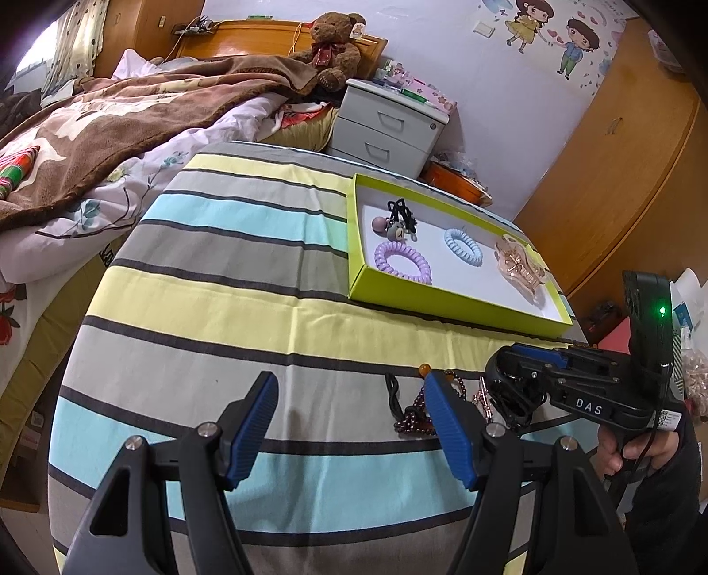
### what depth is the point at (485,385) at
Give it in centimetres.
I'd say 19.3 cm.

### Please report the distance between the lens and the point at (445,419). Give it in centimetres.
That's 9.0 cm.

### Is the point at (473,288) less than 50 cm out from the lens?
yes

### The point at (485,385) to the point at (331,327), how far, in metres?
Best guess: 0.131 m.

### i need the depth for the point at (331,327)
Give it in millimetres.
It's about 180 mm away.

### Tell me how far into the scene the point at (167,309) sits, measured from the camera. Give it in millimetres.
Roughly 146 mm from the viewpoint.

